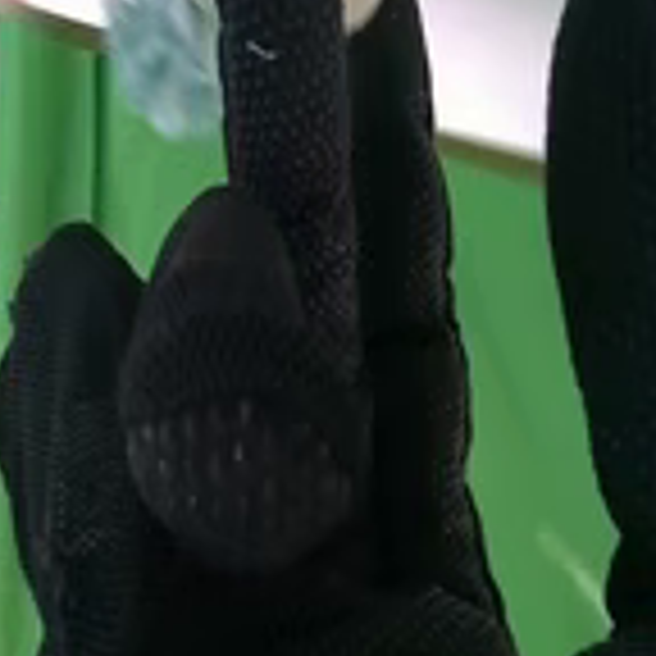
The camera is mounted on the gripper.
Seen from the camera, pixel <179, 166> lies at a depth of 116.9 centimeters.
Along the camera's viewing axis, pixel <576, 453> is 115.8 centimeters out.
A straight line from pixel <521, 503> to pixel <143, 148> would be 95.4 centimeters long.
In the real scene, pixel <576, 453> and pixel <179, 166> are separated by 94.1 centimeters, point to point.
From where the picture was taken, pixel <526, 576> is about 117.5 centimeters away.
